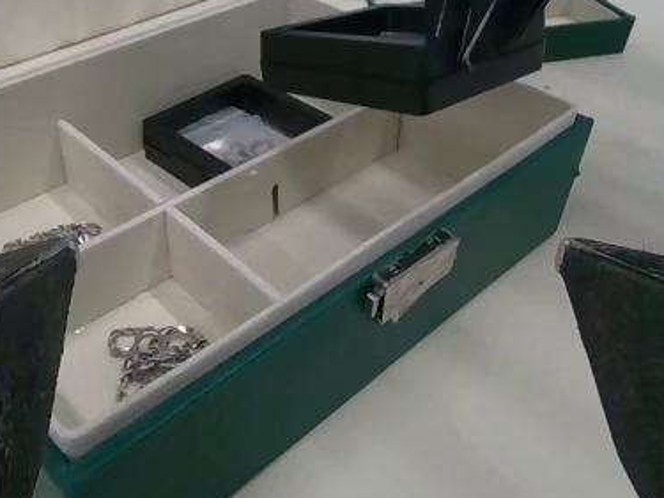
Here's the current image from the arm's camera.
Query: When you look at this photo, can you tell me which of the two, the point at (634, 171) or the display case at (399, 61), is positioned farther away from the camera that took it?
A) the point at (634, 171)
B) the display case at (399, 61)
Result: A)
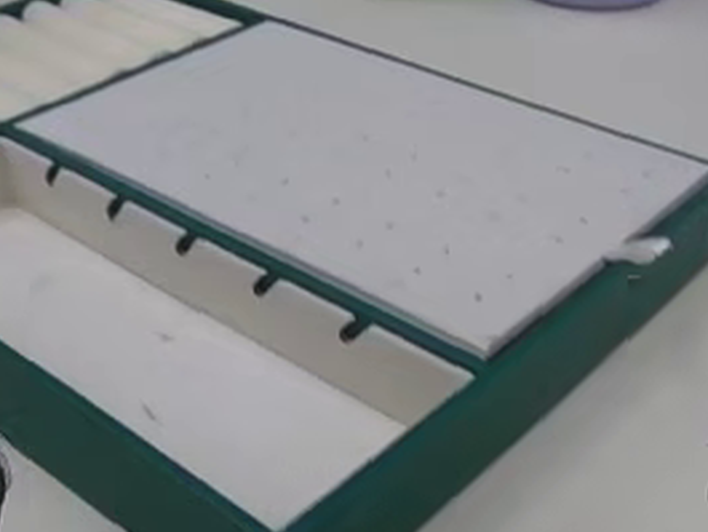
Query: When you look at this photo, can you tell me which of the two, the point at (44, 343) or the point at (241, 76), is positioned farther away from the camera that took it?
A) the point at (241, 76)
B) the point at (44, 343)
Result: A)
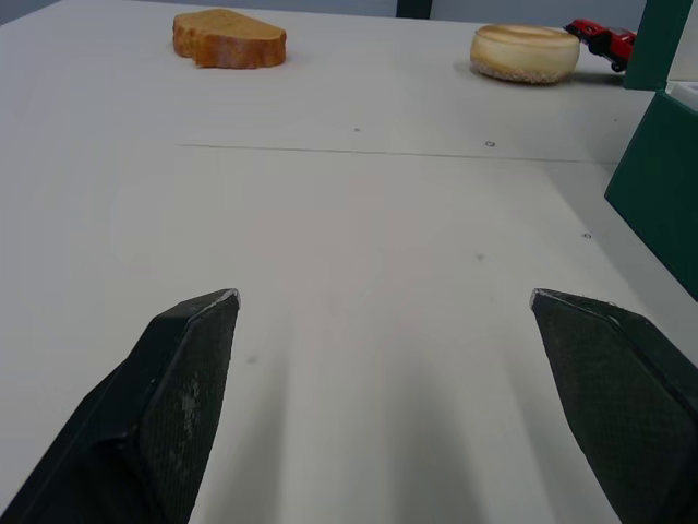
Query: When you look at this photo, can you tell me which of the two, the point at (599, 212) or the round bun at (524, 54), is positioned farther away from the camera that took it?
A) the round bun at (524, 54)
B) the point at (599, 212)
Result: A)
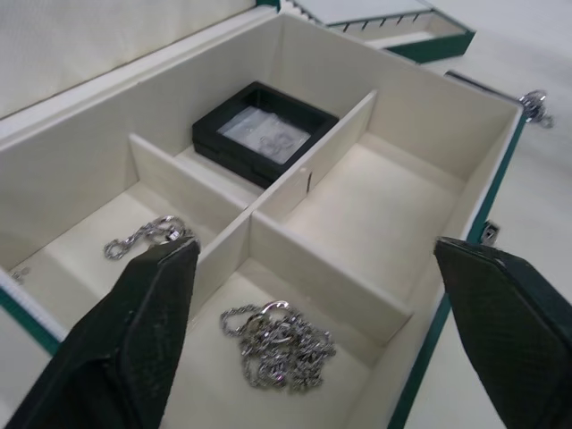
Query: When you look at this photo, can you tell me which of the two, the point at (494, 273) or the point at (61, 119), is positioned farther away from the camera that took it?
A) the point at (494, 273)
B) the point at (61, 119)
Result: B)
